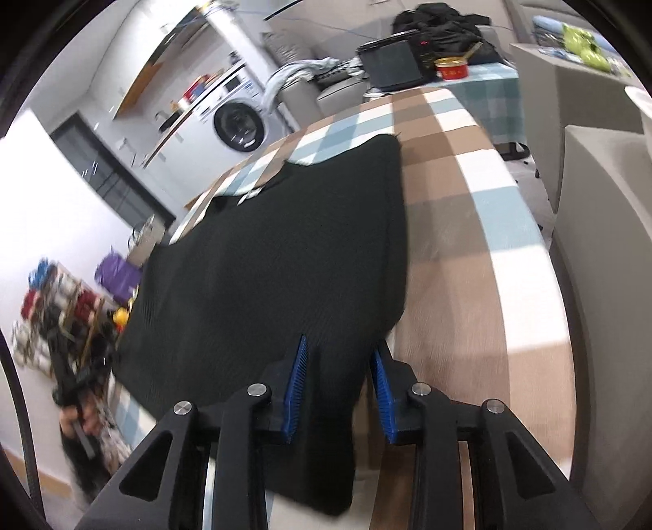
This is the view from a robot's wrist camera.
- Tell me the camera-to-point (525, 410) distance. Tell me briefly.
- 8.9 cm or so.
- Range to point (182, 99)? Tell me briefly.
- Roughly 169.4 cm from the viewpoint.
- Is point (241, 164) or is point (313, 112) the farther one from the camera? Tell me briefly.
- Point (313, 112) is more distant.
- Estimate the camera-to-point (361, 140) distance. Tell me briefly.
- Looks like 33.2 cm.
